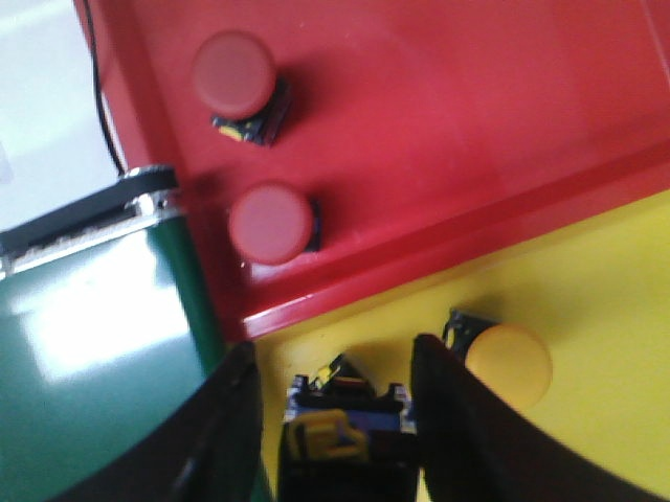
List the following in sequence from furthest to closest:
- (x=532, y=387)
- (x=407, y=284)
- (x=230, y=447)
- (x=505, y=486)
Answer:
1. (x=407, y=284)
2. (x=532, y=387)
3. (x=230, y=447)
4. (x=505, y=486)

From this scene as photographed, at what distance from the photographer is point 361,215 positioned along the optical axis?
0.310 metres

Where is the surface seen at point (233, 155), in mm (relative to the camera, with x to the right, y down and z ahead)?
(-64, -52, 315)

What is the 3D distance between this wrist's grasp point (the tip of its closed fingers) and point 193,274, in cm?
14.9

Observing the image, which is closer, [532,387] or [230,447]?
[230,447]

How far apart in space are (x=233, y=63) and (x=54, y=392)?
17.5cm

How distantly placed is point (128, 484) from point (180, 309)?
18.5cm

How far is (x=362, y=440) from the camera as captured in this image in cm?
10.0

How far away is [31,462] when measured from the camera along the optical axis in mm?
242

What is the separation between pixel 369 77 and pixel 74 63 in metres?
0.183

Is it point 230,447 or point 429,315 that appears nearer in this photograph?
point 230,447

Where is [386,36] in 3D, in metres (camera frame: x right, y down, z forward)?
(0.029, -0.124, 0.314)

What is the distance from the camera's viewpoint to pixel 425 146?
1.024 feet

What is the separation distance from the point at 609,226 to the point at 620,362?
8.1 centimetres

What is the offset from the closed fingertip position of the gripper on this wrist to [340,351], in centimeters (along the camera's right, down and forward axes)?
(0.0, 3.6, 19.3)

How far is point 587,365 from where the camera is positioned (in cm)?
30.6

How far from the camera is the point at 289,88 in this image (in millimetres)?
292

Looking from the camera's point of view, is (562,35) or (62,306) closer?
(62,306)

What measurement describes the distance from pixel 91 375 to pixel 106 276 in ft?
0.154

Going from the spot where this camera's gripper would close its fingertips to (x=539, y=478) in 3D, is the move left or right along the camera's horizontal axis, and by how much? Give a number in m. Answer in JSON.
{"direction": "right", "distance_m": 0.024}

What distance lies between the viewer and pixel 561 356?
307mm

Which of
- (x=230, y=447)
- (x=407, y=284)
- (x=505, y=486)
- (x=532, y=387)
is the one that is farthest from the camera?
(x=407, y=284)

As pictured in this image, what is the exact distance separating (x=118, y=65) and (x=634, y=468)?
37.6 cm

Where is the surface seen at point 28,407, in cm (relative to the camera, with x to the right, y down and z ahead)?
(-14.6, 7.9, 24.3)

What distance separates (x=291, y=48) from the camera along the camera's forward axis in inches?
12.37

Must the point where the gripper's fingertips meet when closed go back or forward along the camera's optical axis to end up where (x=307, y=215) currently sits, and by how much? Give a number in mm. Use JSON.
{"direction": "forward", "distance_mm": 116}

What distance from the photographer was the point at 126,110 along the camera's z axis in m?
0.285
